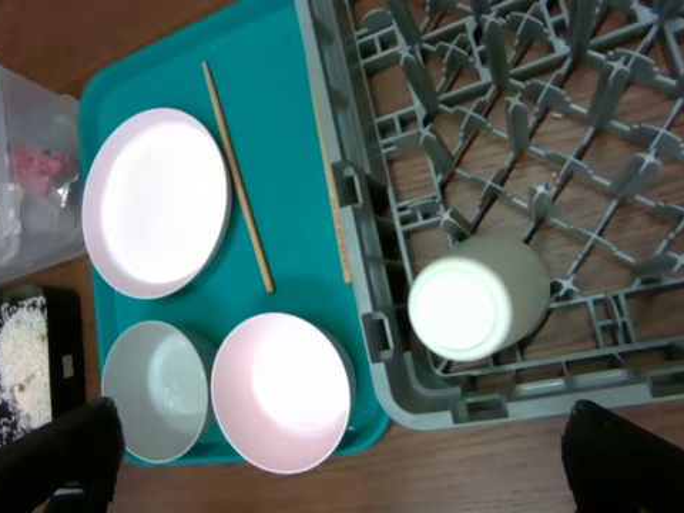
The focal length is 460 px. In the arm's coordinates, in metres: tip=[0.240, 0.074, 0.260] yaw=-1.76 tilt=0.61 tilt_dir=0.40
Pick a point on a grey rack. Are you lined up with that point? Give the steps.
Grey rack: at (603, 143)
Where the gripper would land if lowered vertically: (453, 340)
Gap right in the image ≈ 0.089 m
Gap up in the image ≈ 0.129 m
Image right, in the arm's axes = (cos(yaw), sin(yaw)) = (cos(-1.76), sin(-1.76)) = (-0.188, -0.982)
Image up, in the arm's axes = (-sin(yaw), cos(yaw)) = (0.982, -0.188)
Move = gap right × image right + gap up × image up = 0.089 × (-0.188, -0.982) + 0.129 × (0.982, -0.188) = (0.110, -0.112) m
New position = tip + move = (0.240, 0.074) + (0.110, -0.112) = (0.350, -0.038) m
Distance to move = √(0.110² + (-0.112)²) = 0.157 m
Lined up (within 0.02 m)? 0.157 ≥ 0.02, so no
